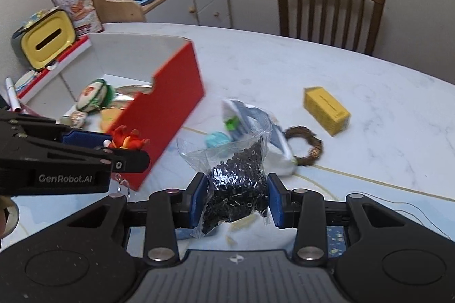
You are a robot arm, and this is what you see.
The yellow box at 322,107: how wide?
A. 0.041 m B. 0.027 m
A. 0.041 m
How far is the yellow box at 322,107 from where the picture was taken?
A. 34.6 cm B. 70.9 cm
A. 34.6 cm
